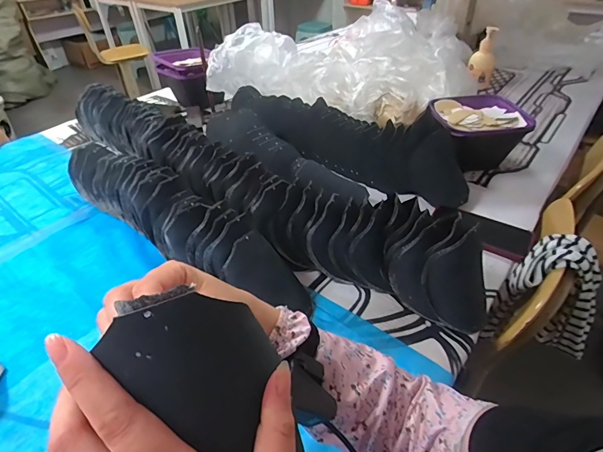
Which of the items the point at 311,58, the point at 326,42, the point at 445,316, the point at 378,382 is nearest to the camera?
the point at 378,382

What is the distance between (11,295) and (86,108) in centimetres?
55.6

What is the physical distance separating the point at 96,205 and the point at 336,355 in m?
0.635

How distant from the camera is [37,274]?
62.8 cm

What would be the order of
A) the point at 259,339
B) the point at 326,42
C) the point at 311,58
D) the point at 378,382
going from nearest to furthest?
the point at 259,339 → the point at 378,382 → the point at 311,58 → the point at 326,42

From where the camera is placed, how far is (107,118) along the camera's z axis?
0.897 metres

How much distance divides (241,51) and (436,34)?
0.562 metres

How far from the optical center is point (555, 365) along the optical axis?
1.133 m

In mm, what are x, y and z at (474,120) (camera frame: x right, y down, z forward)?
(342, -208, 746)

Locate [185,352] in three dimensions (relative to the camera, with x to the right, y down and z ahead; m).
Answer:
(-0.053, 0.058, 0.173)

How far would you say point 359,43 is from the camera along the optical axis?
103.4 centimetres

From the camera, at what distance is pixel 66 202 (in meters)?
0.792

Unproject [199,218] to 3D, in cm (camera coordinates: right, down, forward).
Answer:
(-14.4, -1.0, 53.4)

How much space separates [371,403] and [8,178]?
3.129 feet

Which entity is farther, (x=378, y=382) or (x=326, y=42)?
(x=326, y=42)

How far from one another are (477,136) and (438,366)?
1.519 ft

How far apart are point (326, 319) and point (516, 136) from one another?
0.518m

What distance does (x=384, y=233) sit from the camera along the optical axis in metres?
0.533

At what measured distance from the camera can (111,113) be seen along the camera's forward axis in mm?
892

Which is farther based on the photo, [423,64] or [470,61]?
[470,61]

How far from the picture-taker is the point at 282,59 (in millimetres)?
959

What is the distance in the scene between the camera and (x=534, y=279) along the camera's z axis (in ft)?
1.793
